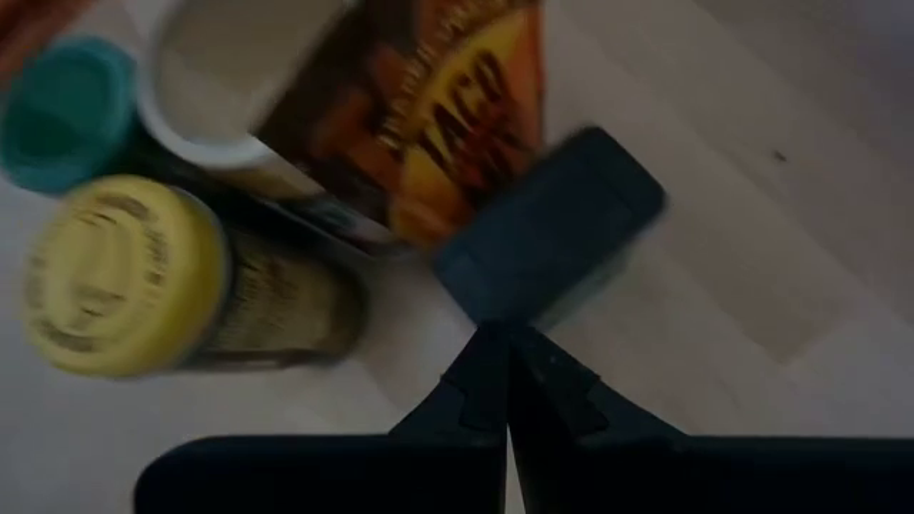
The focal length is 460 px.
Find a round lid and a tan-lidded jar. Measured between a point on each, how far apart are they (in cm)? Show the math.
Round lid: pixel (124, 276), depth ≈ 10.5 cm
Tan-lidded jar: pixel (163, 293), depth ≈ 10.4 cm
Difference in the image plane ≈ 1.1 cm
Depth difference = 10.5 - 10.4 = 0.1 cm
Straight-line distance = √(difference in the image plane² + depth difference²) = √(1.1² + 0.1²) = 1.1 cm
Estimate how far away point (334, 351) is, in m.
0.195
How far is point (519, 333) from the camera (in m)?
0.095
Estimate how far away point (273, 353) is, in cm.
15.4
